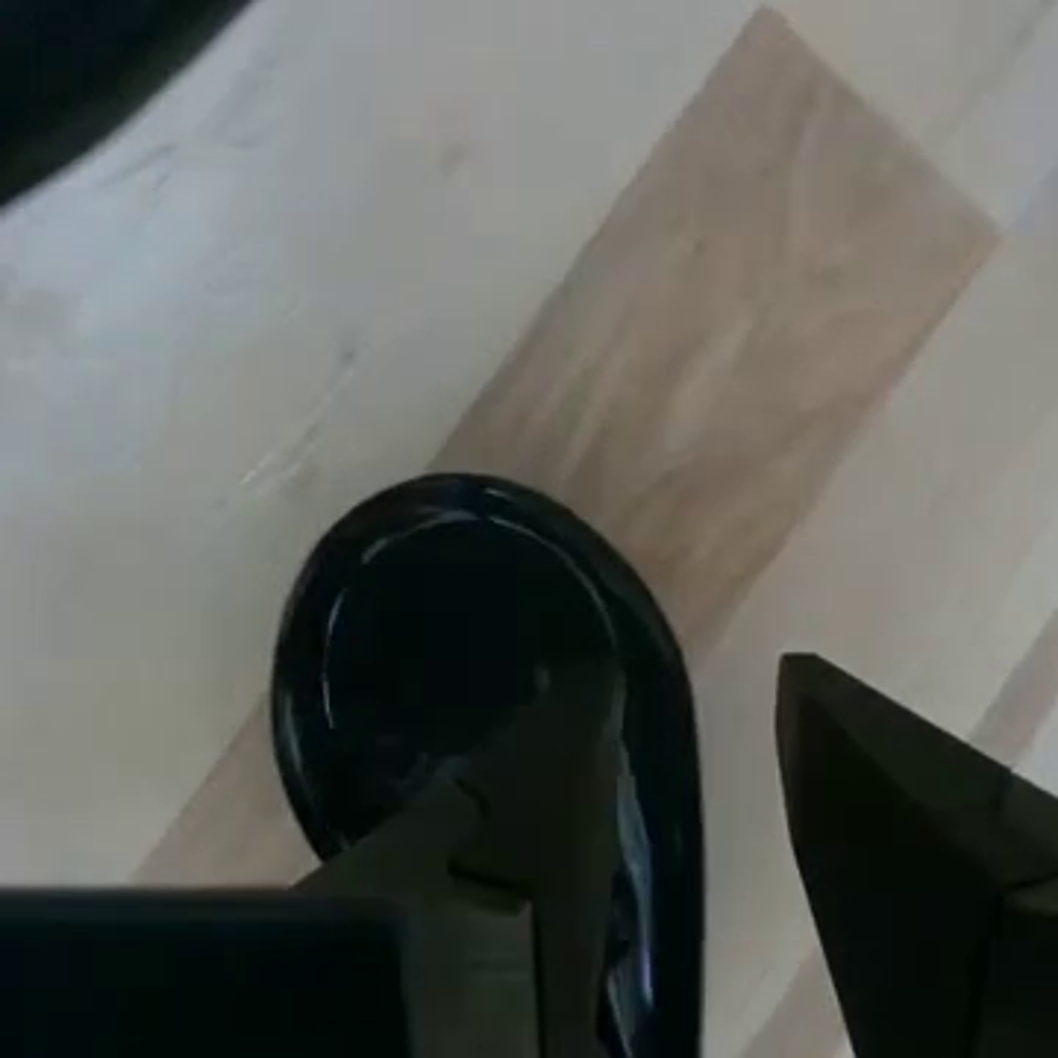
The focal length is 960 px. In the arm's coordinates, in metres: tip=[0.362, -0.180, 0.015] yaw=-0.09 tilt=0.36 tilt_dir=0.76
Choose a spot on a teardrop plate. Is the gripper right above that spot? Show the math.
Teardrop plate: at (480, 662)
Where the gripper would land: (689, 691)
Offset right in the image: about -0.024 m
Offset up in the image: about 0.004 m
Image right, in the arm's axes = (cos(yaw), sin(yaw)) = (cos(-0.09), sin(-0.09)) = (0.996, -0.090)
Image up, in the arm's axes = (-sin(yaw), cos(yaw)) = (0.090, 0.996)
Move = offset right * image right + offset up * image up = -0.024 * (0.996, -0.090) + 0.004 * (0.090, 0.996) = (-0.024, 0.006) m
Target = tip + move = (0.362, -0.180) + (-0.024, 0.006) = (0.338, -0.174) m
Length of the move = sqrt((-0.024)^2 + 0.006^2) = 0.025 m
Lined up (within 0.02 m)? 0.025 >= 0.02, so no
